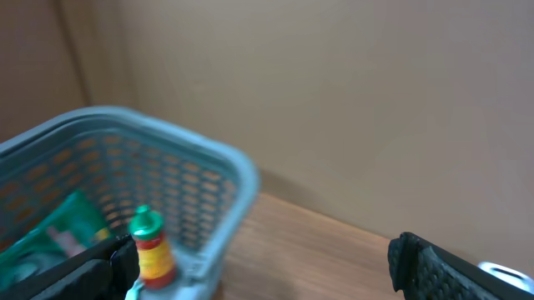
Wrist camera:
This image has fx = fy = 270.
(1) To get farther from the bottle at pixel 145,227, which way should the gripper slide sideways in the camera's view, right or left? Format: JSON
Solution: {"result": "right"}
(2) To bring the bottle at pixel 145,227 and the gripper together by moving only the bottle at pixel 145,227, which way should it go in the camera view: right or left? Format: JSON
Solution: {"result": "right"}
